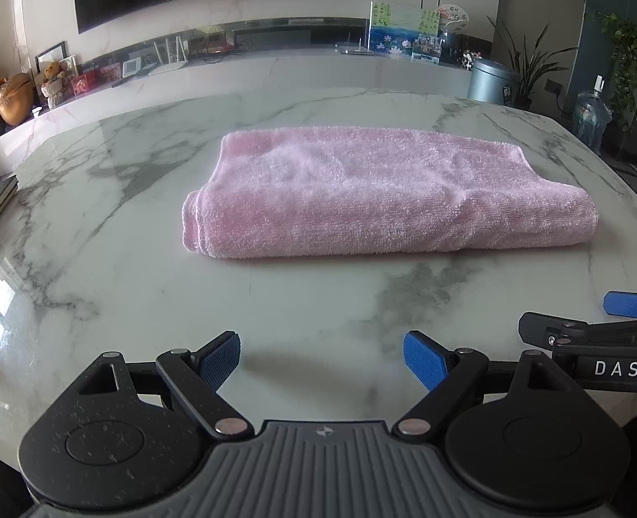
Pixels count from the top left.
Question: i need the depth for the marble table at pixel [121, 276]
Roughly is fine.
Answer: Roughly 19 cm.

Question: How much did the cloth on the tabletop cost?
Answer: I can't tell what the cloth cost from a photo.

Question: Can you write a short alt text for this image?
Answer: Gripper facing a folded pink towel on a marble table

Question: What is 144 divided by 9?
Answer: 144 divided by 9 is 16.

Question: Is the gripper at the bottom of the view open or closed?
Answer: It's open.

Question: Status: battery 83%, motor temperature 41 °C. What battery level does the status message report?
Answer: The status message reports a battery level of 83%.

